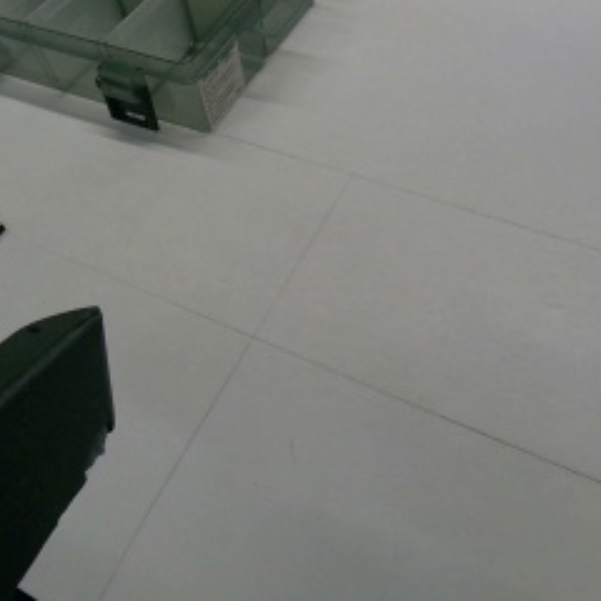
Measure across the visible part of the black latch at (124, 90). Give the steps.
Actual size ~ 3.1 cm
Edges: (112, 64), (140, 125)
Size in pixels = sqrt((140 - 112)**2 + (125 - 64)**2) = 67 px
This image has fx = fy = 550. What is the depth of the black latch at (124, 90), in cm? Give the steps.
Depth = focal length * actual size / size in pixels = 550 * 3.1 / 67 = 25.4 cm
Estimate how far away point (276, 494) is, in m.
0.183
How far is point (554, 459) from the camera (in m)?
0.183
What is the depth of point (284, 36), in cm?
30.5
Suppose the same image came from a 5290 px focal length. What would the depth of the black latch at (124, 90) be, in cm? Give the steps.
Depth = focal length * actual size / size in pixels = 5290 * 3.1 / 67 = 244.8 cm
